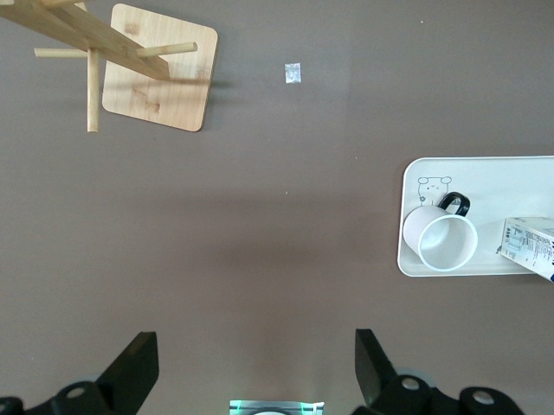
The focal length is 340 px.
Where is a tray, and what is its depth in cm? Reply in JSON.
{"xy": [505, 188], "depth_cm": 58.7}
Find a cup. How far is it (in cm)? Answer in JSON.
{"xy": [441, 237], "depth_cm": 60.9}
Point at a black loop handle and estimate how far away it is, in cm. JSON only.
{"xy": [451, 196], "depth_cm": 56.4}
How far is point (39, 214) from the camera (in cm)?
58.6
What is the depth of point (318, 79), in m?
0.540
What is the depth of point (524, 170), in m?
0.580
